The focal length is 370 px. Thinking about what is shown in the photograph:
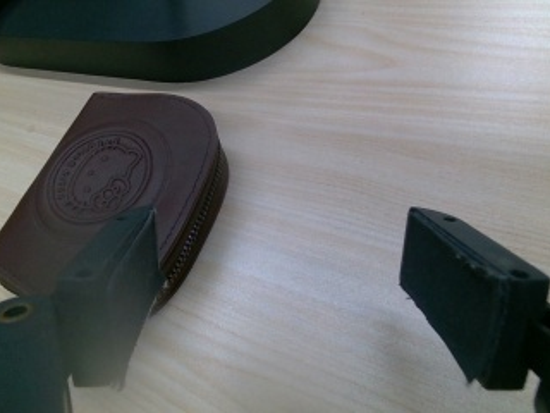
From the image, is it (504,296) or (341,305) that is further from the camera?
(341,305)

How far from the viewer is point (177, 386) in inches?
5.37

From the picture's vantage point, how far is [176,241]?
14.2 centimetres

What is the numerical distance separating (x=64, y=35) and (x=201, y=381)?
28.2 cm

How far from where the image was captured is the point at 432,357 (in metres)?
0.130

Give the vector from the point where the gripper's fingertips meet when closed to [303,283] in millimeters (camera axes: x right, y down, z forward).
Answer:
(11, 24, 37)

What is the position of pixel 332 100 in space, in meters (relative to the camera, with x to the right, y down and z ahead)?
(0.029, -0.054, 0.195)

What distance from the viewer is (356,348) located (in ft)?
0.442

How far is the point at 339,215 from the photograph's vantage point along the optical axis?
0.162m

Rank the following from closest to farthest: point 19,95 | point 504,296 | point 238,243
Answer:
point 504,296
point 238,243
point 19,95

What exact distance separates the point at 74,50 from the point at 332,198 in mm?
190

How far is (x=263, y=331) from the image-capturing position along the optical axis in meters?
0.143

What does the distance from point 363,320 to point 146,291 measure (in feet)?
0.274

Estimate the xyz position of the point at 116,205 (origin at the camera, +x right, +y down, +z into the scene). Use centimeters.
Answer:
(-6.6, 0.0, 14.9)

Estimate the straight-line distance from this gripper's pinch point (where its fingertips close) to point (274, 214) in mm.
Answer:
55

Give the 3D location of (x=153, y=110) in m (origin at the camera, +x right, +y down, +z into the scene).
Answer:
(-0.058, -0.045, 0.174)

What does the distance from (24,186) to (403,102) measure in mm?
209

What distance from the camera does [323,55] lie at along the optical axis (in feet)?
0.697

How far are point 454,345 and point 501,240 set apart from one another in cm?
8.1

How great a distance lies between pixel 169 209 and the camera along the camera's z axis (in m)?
0.146

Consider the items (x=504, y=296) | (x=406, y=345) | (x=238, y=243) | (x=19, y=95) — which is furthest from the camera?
(x=19, y=95)

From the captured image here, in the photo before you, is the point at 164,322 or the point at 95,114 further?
the point at 95,114

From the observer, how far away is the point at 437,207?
0.514 feet

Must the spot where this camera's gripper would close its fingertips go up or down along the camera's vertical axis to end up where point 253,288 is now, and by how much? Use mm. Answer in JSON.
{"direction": "down", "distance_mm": 27}

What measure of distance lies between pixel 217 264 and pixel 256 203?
33mm

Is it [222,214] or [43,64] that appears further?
[43,64]

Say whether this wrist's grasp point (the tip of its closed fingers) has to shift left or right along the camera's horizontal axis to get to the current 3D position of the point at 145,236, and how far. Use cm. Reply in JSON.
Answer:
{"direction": "left", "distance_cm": 3.1}
